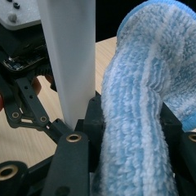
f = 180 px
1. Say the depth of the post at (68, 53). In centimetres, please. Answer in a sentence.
The estimated depth of the post at (68, 53) from the camera is 12 centimetres.
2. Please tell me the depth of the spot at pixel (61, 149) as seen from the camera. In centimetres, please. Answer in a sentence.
The distance between the lens and the spot at pixel (61, 149) is 7 centimetres.
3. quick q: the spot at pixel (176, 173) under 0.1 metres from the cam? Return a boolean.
True
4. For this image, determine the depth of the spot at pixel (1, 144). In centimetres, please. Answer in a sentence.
The spot at pixel (1, 144) lies at roughly 34 centimetres from the camera.
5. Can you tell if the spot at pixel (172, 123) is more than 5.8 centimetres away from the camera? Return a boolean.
True
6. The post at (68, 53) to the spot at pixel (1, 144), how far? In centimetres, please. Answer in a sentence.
A string stretched from the post at (68, 53) to the spot at pixel (1, 144) would measure 30 centimetres.
